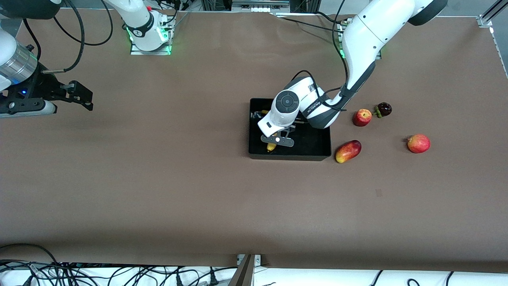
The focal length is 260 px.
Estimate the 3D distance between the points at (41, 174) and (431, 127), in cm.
166.6
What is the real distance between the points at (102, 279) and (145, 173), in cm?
40.7
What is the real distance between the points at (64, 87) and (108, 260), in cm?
68.5
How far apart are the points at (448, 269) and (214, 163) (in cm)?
97.3
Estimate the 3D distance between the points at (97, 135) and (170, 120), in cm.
31.9
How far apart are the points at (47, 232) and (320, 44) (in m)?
1.43
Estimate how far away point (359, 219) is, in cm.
101.2
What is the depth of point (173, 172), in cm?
107.4
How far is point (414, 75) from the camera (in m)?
1.22
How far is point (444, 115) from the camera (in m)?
1.15
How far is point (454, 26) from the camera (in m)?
1.32
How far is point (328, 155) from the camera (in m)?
1.06
